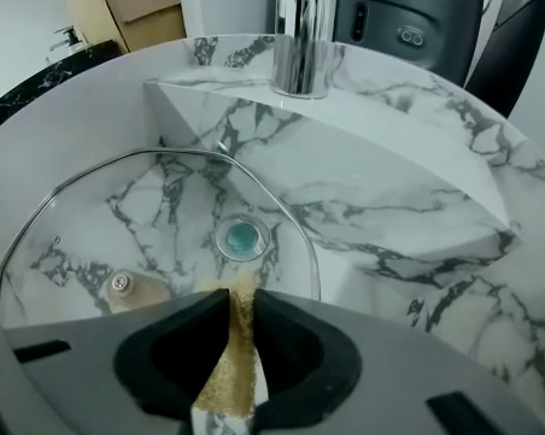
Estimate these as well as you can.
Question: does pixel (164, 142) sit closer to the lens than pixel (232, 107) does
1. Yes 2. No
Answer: 2

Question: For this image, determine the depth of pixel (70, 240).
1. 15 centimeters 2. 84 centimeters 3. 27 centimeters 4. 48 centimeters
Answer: 1

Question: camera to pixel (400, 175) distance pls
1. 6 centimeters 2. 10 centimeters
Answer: 2

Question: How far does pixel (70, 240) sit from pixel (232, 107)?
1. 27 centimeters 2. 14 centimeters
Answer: 1

